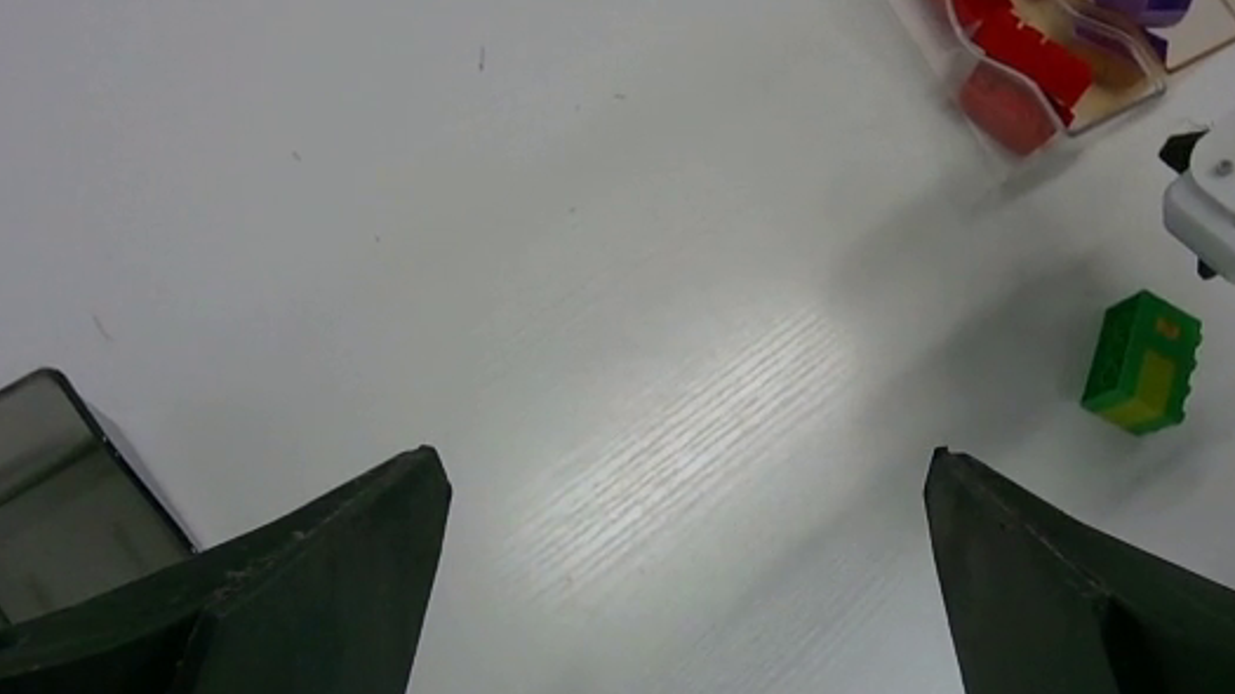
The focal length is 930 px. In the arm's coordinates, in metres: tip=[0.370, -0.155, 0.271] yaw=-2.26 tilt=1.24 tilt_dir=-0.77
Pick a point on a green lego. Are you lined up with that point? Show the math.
Green lego: pixel (1146, 344)
Spot straight below the gripper: (561, 618)
Offset right in the picture ≈ 0.290 m
Offset up in the picture ≈ 0.138 m
Picture right, in the arm's axes = (cos(yaw), sin(yaw)) = (cos(-2.26), sin(-2.26)) = (-0.636, -0.772)
Picture up, in the arm's axes = (-sin(yaw), cos(yaw)) = (0.772, -0.636)
Move = offset right × picture right + offset up × picture up = 0.290 × (-0.636, -0.772) + 0.138 × (0.772, -0.636) = (-0.078, -0.312) m
Target = tip + move = (0.370, -0.155) + (-0.078, -0.312) = (0.292, -0.467) m
Distance to move = √((-0.078)² + (-0.312)²) = 0.322 m
Lined up (within 0.02 m)? 0.322 ≥ 0.02, so no
